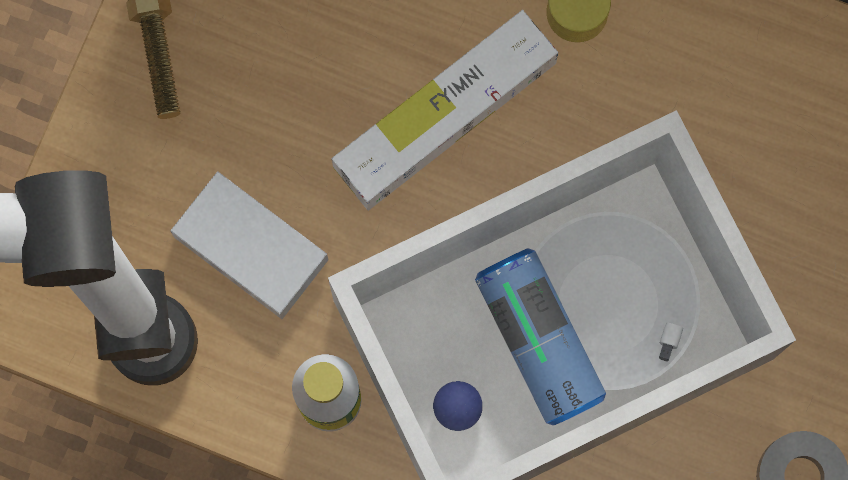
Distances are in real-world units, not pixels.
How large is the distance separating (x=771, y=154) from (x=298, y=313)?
16.18 inches

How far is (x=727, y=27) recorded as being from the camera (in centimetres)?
195.4

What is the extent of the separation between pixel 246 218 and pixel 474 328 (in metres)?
0.205

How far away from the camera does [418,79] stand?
1946 mm

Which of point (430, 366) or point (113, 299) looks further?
point (430, 366)

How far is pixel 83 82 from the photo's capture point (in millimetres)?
1946

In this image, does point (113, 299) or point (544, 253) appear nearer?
point (113, 299)

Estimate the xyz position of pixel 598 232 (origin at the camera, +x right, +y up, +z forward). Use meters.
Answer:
(0.142, 0.006, 1.905)

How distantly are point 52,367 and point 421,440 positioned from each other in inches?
13.01

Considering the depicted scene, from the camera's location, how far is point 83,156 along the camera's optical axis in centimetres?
193.5

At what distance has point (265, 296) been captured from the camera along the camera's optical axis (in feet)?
6.176

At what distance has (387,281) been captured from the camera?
1.858 m

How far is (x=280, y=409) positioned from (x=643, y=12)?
44.7 cm

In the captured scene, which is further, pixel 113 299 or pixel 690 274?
pixel 690 274

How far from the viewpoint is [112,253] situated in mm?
1405

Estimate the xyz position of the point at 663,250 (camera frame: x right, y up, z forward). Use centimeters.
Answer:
(19.4, -0.9, 190.0)

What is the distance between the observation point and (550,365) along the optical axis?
1824 millimetres
